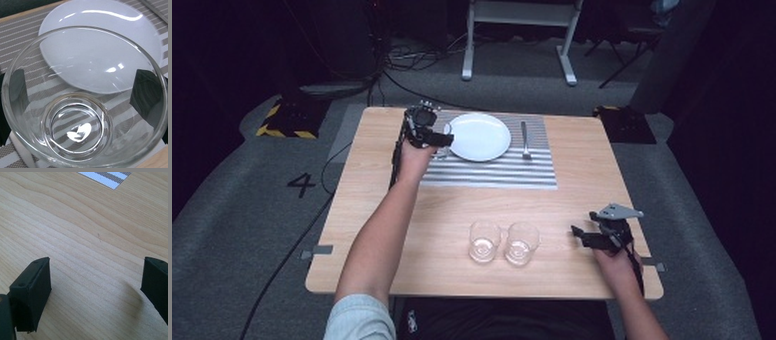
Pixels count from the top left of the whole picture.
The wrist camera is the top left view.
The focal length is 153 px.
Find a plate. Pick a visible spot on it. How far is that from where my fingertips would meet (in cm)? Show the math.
Where the fingertips would meet: pixel (77, 77), depth ≈ 10.8 cm
Plate: pixel (104, 21), depth ≈ 27.6 cm
Ahead = object depth − fingertip depth = 27.6 − 10.8 = 16.8 cm
Right of the fingertips ≈ 5.7 cm
Down from the fingertips ≈ -11.0 cm
Distance = √(ahead² + right² + down²) = √(16.8² + 5.7² + (-11.0)²) = 20.9 cm
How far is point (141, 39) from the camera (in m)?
0.26
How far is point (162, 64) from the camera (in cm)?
25.1
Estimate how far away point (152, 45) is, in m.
0.25
